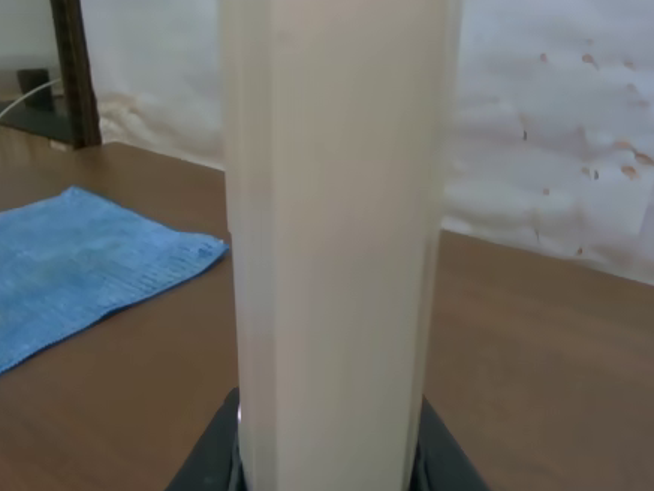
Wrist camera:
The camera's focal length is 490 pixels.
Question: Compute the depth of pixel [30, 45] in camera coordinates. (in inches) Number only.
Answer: 55.3

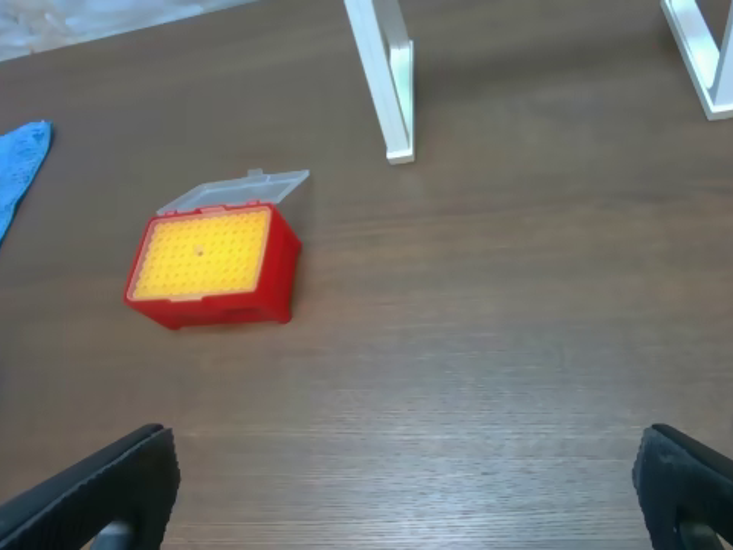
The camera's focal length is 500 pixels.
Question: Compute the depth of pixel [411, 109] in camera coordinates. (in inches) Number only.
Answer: 19.4

